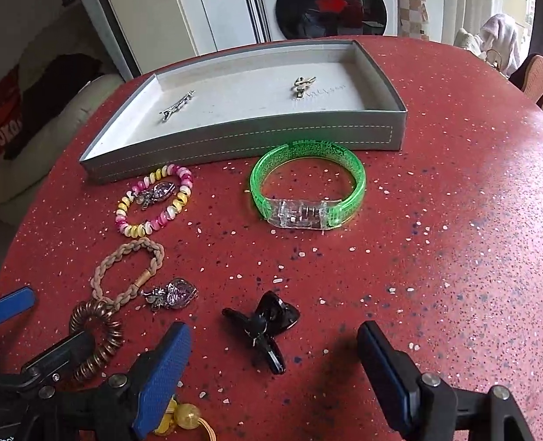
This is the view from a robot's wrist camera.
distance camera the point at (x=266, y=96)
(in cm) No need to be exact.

It's about 27 centimetres away.

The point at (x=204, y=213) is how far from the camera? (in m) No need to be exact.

Roughly 0.18 metres from the viewpoint.

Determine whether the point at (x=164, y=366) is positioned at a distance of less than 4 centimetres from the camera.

no

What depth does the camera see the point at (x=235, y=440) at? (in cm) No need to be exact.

Close to 9 centimetres.

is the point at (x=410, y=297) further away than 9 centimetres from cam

yes

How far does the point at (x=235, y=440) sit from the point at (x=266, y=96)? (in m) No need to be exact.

Approximately 0.29 metres.

